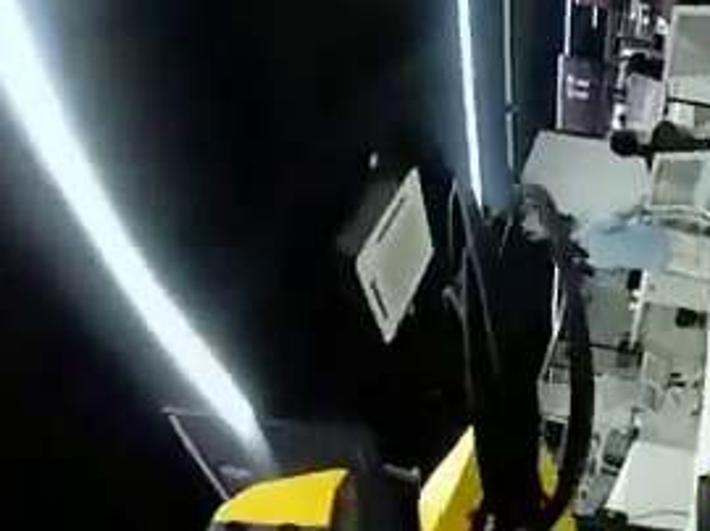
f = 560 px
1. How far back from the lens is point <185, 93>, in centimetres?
231.4 centimetres.
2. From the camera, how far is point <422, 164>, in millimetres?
4043 millimetres.
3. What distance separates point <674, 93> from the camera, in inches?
116.3 inches.
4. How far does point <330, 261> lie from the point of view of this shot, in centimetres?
345.6 centimetres.
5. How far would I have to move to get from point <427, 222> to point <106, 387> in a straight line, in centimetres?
262.9 centimetres.
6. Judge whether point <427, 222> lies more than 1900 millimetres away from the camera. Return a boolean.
True
